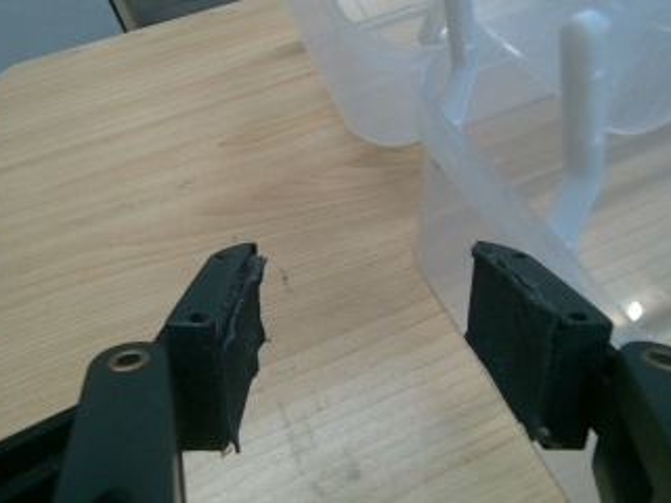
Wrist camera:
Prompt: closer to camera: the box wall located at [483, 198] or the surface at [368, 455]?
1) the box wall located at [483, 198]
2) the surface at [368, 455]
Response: 1) the box wall located at [483, 198]

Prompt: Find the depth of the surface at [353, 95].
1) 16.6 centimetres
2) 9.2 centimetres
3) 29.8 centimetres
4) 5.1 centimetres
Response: 3) 29.8 centimetres

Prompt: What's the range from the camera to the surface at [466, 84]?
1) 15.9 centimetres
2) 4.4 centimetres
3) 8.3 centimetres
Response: 1) 15.9 centimetres

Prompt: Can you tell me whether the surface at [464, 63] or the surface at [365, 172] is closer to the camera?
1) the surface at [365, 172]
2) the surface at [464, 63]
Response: 2) the surface at [464, 63]

